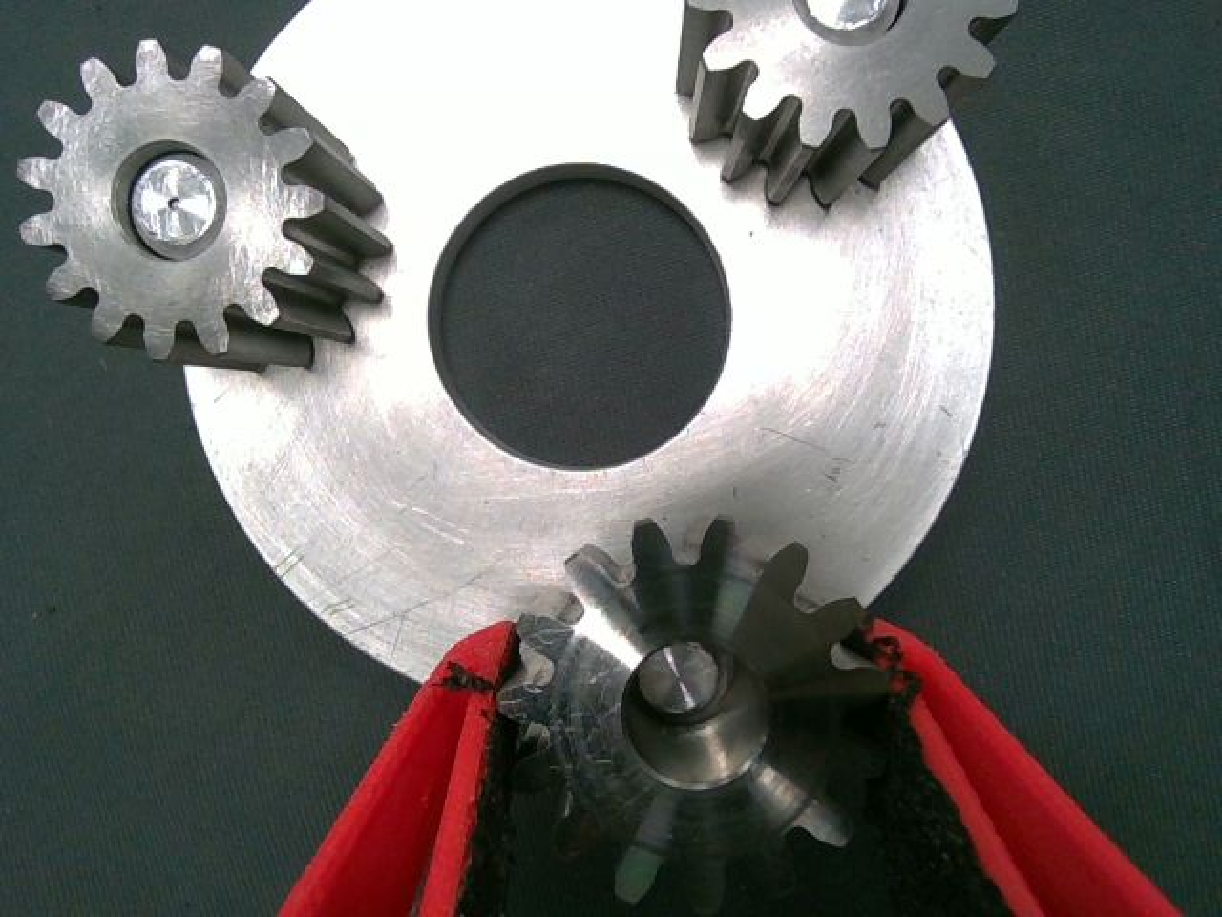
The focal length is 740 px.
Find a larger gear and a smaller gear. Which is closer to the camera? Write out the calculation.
Larger gear: pixel (684, 698), depth ≈ 8.1 cm
Smaller gear: pixel (214, 234), depth ≈ 10.1 cm
Compare the depths: 8.1 < 10.1
Closer: larger gear
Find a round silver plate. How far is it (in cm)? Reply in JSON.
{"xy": [417, 535], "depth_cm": 12.9}
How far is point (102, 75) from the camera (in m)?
0.099
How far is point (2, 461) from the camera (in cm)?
13.8
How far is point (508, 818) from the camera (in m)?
0.077
